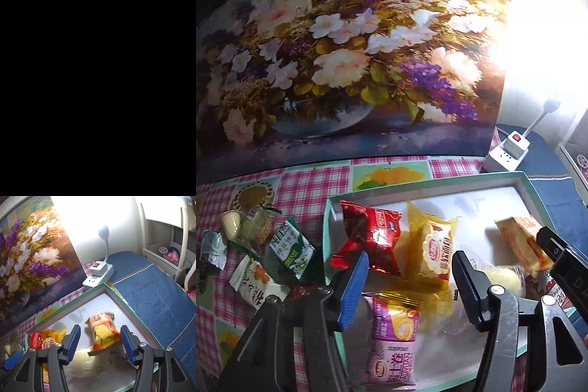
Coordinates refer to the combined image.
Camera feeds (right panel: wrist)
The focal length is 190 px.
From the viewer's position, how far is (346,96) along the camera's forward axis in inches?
8.83

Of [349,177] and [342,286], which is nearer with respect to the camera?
[342,286]

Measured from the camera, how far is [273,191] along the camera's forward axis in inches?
10.10

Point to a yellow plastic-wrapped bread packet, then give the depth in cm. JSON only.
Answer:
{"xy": [435, 249], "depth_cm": 15.8}

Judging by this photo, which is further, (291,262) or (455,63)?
(455,63)

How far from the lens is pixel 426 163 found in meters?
0.28

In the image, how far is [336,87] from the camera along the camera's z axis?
0.701 ft

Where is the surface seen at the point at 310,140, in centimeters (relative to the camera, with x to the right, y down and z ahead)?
(-12.8, -8.7, 26.1)

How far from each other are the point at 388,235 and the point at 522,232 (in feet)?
0.49

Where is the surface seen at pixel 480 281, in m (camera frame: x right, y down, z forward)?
(0.042, 0.041, 0.075)

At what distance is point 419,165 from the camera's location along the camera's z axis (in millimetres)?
280

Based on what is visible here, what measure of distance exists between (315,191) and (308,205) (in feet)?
0.08

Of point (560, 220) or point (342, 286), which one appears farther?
point (560, 220)

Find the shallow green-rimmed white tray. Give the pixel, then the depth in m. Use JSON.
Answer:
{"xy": [424, 184], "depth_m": 0.227}

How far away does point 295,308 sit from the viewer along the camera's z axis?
6.5 cm

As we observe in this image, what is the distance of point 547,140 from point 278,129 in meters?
0.66

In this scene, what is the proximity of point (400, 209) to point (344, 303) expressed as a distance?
0.17 meters

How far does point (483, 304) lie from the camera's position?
6.1cm

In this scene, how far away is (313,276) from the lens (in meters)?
0.18
